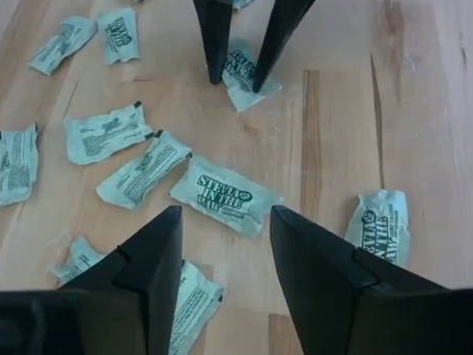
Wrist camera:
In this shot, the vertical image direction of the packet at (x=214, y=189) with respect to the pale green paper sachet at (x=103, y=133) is down.
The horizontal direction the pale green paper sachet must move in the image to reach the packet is right.
